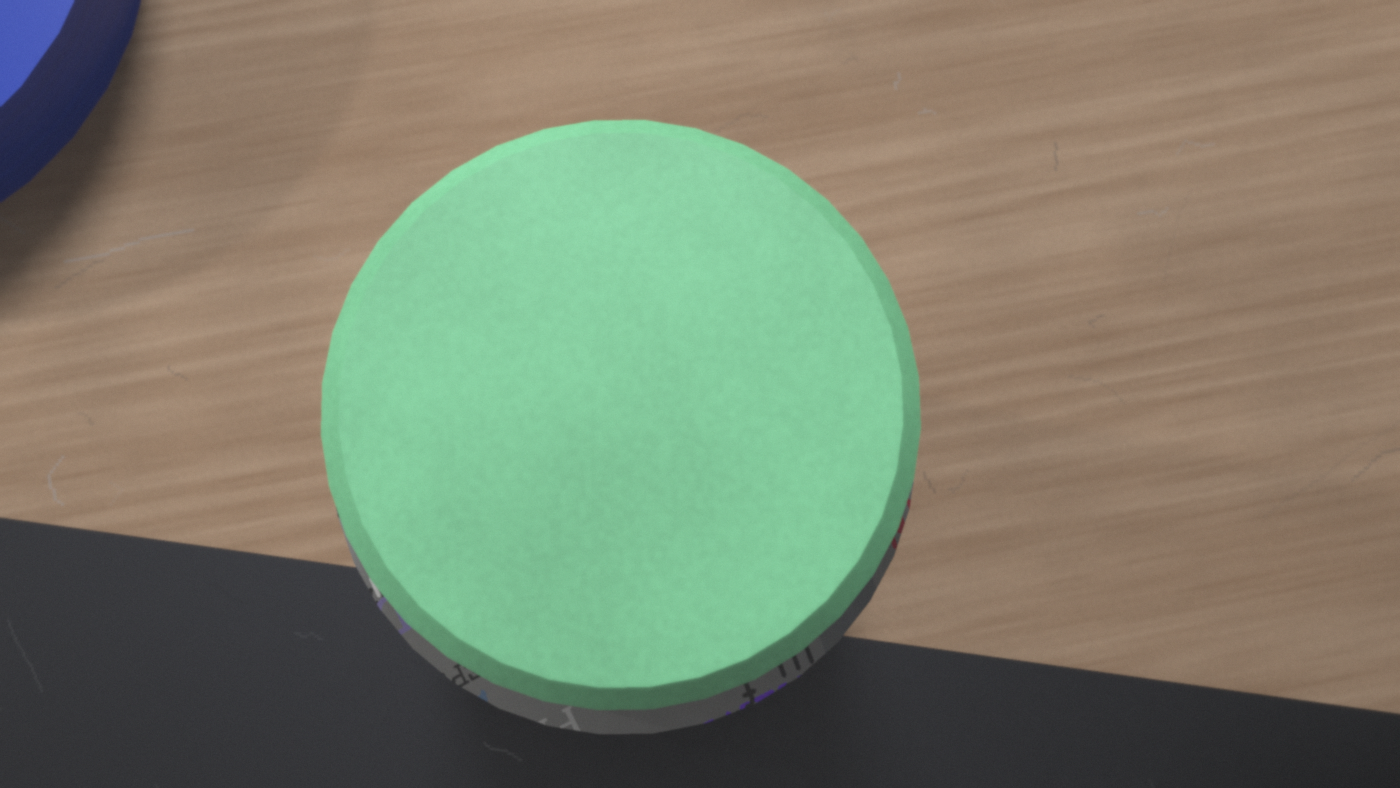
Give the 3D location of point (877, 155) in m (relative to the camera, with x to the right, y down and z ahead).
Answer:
(0.030, -0.040, 0.287)

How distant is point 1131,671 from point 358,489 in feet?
0.518

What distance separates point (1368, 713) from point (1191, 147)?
98 millimetres

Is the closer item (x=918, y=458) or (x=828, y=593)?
(x=828, y=593)

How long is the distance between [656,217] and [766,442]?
24mm

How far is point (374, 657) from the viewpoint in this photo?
10.58 inches

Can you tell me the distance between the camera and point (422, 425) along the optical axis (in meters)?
0.158

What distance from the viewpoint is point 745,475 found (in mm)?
158

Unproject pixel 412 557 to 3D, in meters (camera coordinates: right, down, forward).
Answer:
(-0.026, 0.015, 0.156)

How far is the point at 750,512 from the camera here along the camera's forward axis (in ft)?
0.516

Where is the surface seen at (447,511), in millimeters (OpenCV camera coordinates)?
(-23, 11, 156)

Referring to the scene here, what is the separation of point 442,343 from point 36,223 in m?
0.150

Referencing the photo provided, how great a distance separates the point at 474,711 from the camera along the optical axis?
268 mm

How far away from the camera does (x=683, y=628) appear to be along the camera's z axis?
0.509ft

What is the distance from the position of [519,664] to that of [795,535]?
2.8 cm

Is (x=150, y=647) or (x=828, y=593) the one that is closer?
(x=828, y=593)

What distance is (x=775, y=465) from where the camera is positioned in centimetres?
15.8

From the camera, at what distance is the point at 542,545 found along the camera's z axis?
0.156 metres

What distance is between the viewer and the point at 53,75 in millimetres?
266

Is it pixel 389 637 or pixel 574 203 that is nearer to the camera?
pixel 574 203

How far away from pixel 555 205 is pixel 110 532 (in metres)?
0.141
